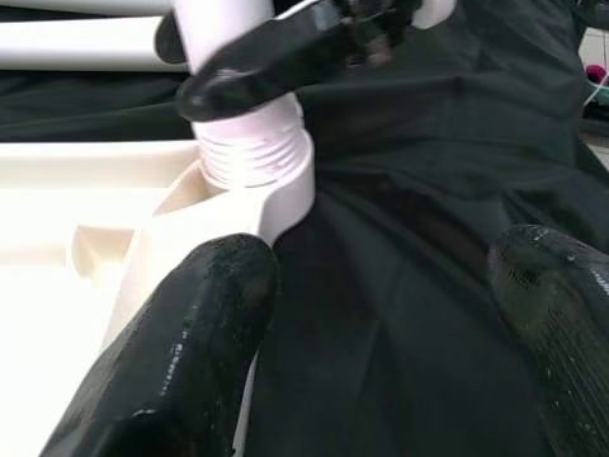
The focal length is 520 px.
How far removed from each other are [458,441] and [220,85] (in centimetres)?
15.5

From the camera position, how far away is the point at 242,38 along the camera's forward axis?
0.180 meters

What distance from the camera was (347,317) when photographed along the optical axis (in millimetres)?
228

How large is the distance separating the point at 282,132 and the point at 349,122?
9.7 cm

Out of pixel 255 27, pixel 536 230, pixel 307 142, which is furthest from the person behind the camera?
pixel 307 142

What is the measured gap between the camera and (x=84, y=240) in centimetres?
24.8

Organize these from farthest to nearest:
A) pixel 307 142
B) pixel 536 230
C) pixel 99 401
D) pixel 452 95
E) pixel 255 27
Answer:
pixel 452 95
pixel 307 142
pixel 255 27
pixel 536 230
pixel 99 401

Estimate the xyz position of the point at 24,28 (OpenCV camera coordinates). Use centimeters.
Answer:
(-19.8, -14.2, 37.5)

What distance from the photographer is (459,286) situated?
230 mm

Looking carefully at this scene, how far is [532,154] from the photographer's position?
27.8 cm

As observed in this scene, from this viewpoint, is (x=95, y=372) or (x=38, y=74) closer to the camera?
(x=95, y=372)

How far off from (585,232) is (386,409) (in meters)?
0.132

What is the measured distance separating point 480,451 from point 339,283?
3.59 inches

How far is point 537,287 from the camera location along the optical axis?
80mm

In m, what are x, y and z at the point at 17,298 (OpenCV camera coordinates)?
(-0.130, 0.032, 0.243)

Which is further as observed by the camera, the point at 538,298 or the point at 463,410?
the point at 463,410

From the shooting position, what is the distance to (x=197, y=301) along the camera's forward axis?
0.236 feet

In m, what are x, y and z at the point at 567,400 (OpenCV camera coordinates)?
(0.037, 0.024, 0.070)

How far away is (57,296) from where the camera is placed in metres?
0.240

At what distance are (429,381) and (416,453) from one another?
0.028 meters

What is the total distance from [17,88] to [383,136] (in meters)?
0.262

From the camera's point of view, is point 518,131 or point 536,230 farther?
point 518,131

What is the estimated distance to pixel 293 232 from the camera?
0.262 m
